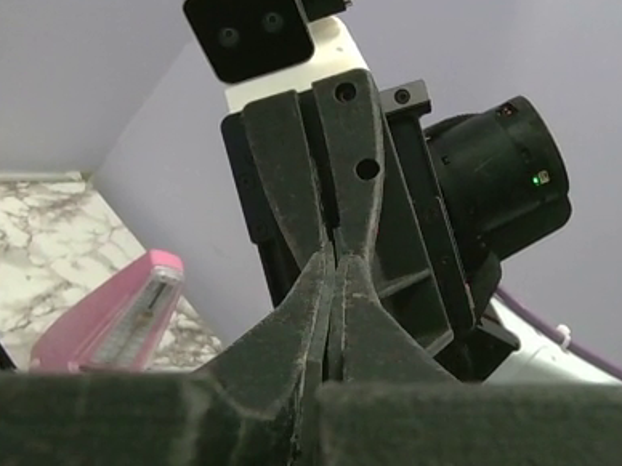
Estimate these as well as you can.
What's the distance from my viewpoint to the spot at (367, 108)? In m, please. 0.214
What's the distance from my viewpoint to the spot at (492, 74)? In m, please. 0.778
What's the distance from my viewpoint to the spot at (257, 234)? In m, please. 0.234
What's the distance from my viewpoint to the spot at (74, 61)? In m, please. 0.857
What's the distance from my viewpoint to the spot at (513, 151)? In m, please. 0.296
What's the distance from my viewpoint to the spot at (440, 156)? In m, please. 0.306
